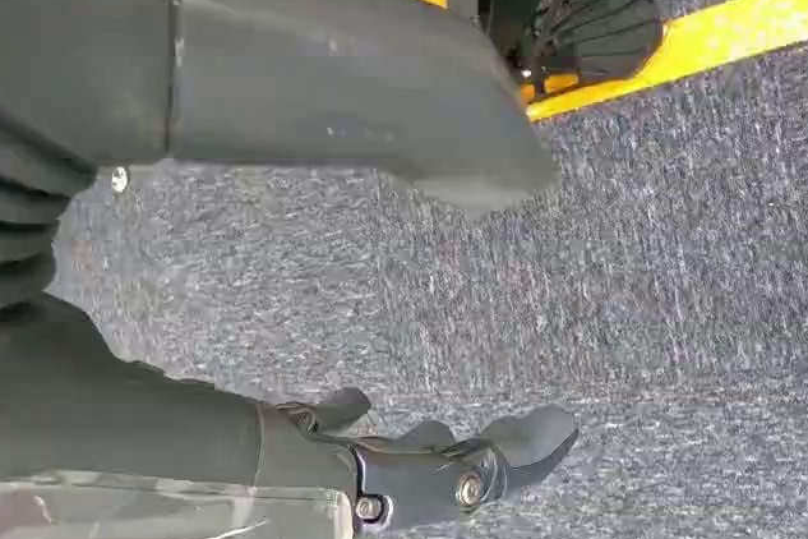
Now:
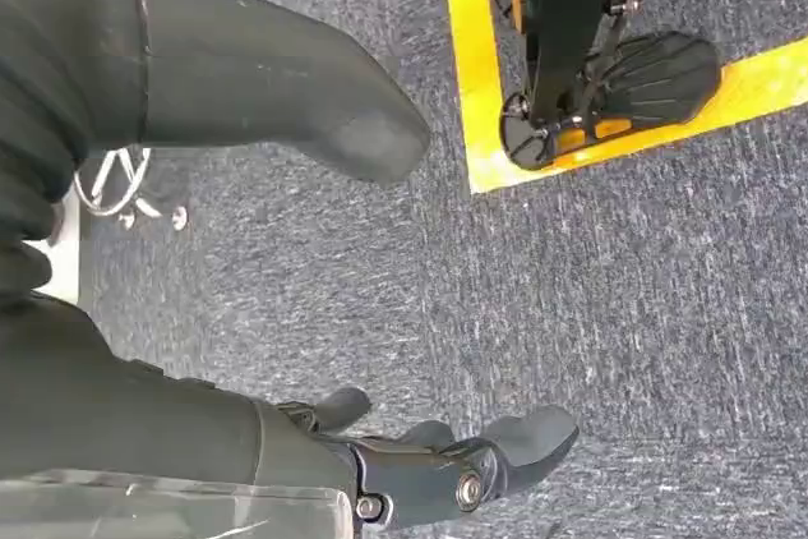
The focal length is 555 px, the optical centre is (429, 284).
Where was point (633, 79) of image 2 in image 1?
[580, 35]
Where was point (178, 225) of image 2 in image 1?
[118, 187]
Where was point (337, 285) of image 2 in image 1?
[290, 244]
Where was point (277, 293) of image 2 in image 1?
[228, 254]
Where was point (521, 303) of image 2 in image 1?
[474, 256]
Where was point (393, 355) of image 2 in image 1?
[349, 312]
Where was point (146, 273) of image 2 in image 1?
[85, 239]
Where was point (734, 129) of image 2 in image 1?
[674, 84]
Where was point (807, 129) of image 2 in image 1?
[740, 85]
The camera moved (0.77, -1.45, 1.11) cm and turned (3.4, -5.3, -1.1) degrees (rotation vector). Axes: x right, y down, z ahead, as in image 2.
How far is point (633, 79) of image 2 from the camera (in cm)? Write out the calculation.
Match in image 1: (580, 35)
Lens distortion: small
Corrected for the turn = (580, 35) rotated by (-3.4, 5.3, 1.1) degrees = (637, 70)
Disparity in y = 70 − 79 = -9 px, too small to triangulate
Depth ≈ 55.9 cm
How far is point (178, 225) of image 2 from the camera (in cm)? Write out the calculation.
Match in image 1: (118, 187)
Lens distortion: small
Corrected for the turn = (118, 187) rotated by (-3.4, 5.3, 1.1) degrees = (186, 219)
Disparity in x = 186 − 178 = 8 px, too small to triangulate
Depth ≈ 105.2 cm
